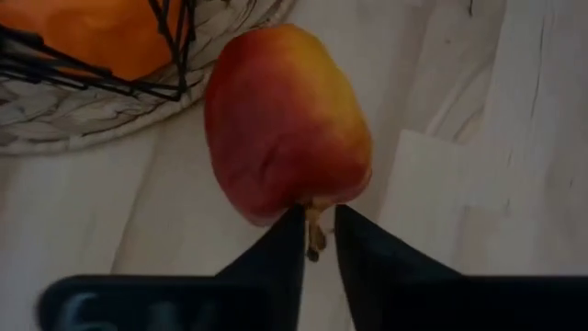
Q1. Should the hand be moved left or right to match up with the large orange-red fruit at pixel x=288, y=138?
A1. Left.

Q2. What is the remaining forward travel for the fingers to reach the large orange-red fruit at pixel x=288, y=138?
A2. Approx. 0.7 cm.

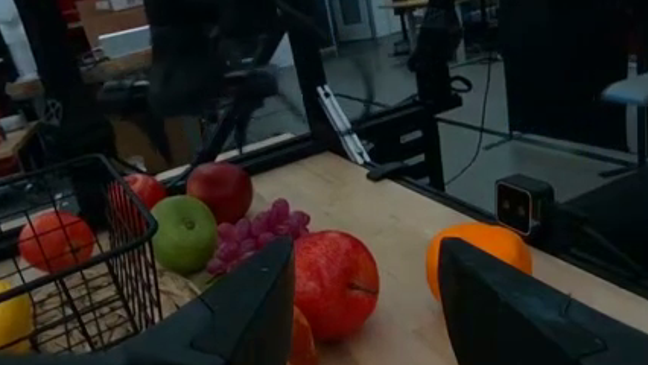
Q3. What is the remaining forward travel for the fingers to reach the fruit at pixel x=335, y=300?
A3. Approx. 20.6 cm.

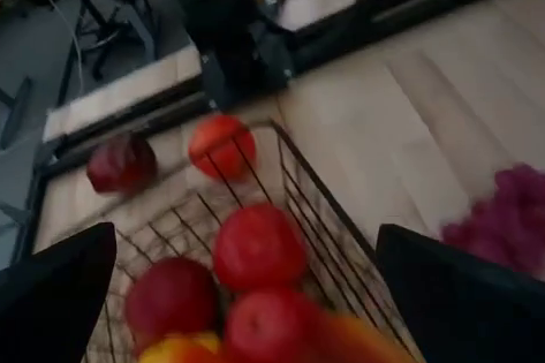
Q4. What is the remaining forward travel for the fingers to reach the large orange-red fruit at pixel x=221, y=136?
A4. Approx. 29.9 cm.

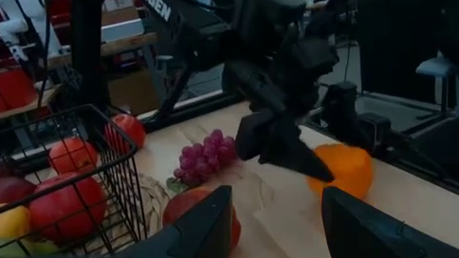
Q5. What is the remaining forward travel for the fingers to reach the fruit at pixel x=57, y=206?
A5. Approx. 21.1 cm.

